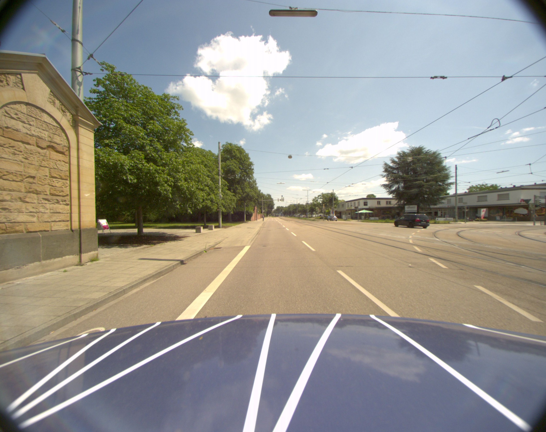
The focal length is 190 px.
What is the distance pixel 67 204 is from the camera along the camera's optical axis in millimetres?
5462

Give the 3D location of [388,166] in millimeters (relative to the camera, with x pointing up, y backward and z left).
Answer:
(13218, -49634, -29754)

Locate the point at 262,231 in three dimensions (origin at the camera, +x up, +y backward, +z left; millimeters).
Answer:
(-1402, -19695, 1171)

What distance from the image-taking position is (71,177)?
556cm

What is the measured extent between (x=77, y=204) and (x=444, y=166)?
2393 inches

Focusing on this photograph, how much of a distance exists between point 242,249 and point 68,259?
6.01m

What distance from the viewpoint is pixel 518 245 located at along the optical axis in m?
9.92

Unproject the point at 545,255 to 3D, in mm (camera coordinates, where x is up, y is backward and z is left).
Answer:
(-1456, -7532, -10669)

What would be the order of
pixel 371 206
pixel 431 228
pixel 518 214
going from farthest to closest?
pixel 371 206 → pixel 518 214 → pixel 431 228

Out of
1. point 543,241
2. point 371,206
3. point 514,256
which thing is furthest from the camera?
point 371,206

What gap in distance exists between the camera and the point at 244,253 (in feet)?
29.1

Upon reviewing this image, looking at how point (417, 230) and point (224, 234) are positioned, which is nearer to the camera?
point (224, 234)

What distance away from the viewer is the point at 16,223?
4.39 m

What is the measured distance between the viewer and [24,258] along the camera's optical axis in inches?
176

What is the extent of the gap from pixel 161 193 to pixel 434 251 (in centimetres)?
1248

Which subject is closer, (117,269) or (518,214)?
(117,269)

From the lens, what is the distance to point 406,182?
4606 cm

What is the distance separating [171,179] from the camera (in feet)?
32.5

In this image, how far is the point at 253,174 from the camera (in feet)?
115

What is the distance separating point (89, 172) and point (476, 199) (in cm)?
6936

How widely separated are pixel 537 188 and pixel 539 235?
4219cm

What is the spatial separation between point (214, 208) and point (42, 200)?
620 inches

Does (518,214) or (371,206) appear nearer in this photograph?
(518,214)
